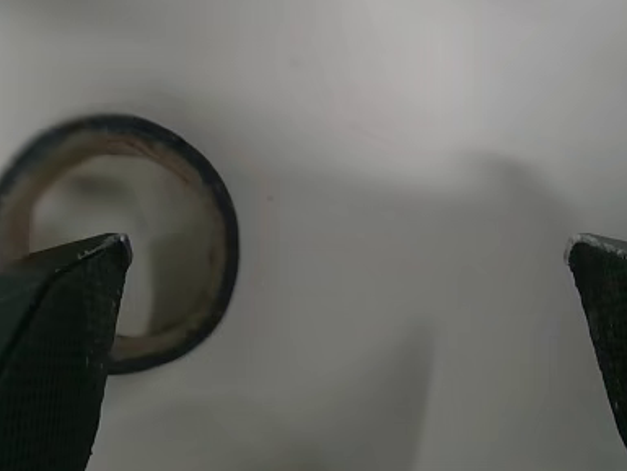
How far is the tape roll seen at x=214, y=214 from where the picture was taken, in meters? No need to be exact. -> approx. 0.11 m
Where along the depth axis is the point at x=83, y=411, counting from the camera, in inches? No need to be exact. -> approx. 3 in
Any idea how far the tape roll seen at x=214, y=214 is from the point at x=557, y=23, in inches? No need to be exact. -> approx. 3 in
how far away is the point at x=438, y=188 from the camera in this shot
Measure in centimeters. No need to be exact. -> approx. 12 cm
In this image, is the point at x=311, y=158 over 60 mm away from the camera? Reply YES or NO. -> YES
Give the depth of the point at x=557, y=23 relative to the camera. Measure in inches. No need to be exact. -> approx. 5 in
